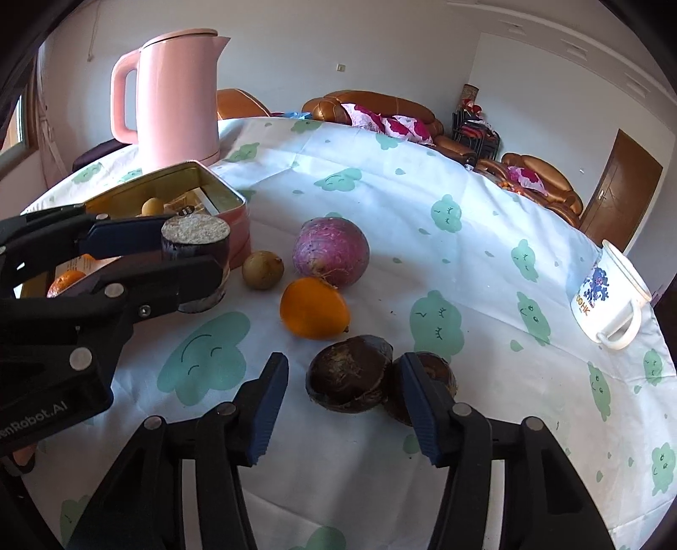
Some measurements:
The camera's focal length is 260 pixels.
depth from camera for the dark fruit at pixel (349, 376)
[centimetres]
10.8 centimeters.
Is the surface at (359, 177) farther from the camera than the surface at (527, 177), or is it the other way around?
The surface at (527, 177).
